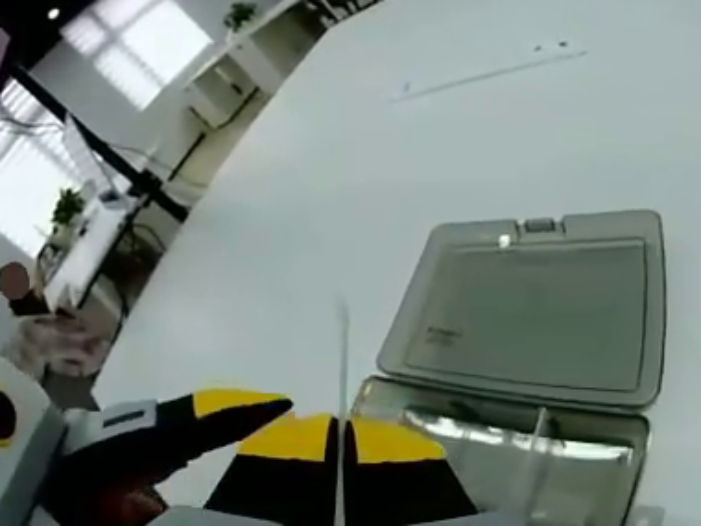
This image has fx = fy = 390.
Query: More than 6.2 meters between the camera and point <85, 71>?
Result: No.
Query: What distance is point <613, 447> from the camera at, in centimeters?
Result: 15.2 centimeters.
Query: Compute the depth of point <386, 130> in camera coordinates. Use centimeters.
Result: 47.1 centimeters.
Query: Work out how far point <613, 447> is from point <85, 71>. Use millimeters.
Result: 5238 millimeters.
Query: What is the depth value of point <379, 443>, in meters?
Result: 0.098 meters.
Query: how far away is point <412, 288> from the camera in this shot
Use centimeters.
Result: 25.9 centimeters.
